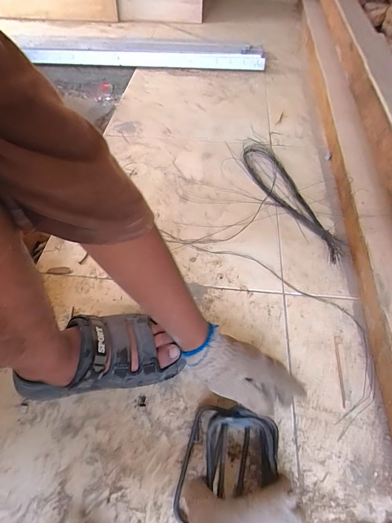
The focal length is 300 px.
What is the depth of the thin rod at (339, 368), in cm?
48.8
